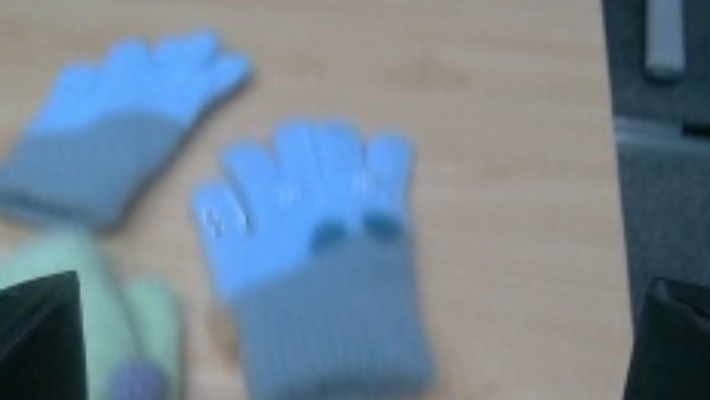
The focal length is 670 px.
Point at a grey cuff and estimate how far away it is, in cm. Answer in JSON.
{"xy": [330, 330], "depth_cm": 19.9}
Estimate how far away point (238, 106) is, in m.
0.30
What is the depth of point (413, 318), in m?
0.21
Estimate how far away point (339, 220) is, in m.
0.24
